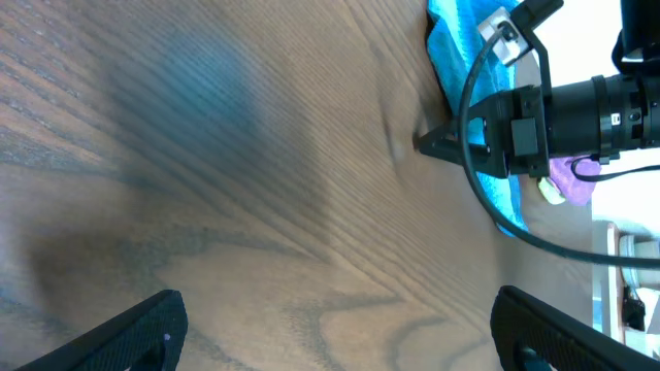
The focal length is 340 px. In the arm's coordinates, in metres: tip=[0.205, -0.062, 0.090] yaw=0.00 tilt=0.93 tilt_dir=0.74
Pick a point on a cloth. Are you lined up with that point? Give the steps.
Cloth: pixel (453, 52)
Spot straight below the gripper: (186, 268)
Offset right in the image ~ 0.241 m
Offset up in the image ~ 0.198 m
Image right, in the arm's axes = (cos(yaw), sin(yaw)) = (cos(0.00), sin(0.00)) = (1.000, 0.000)
Image up, in the arm's axes = (-sin(yaw), cos(yaw)) = (0.000, 1.000)
Move = offset right * image right + offset up * image up = 0.241 * (1.000, 0.000) + 0.198 * (0.000, 1.000) = (0.241, 0.198) m
Goal = tip + move = (0.205, -0.062) + (0.241, 0.198) = (0.446, 0.136) m
Length of the move = sqrt(0.241**2 + 0.198**2) = 0.312 m
Lined up (within 0.02 m)? 0.312 >= 0.02, so no
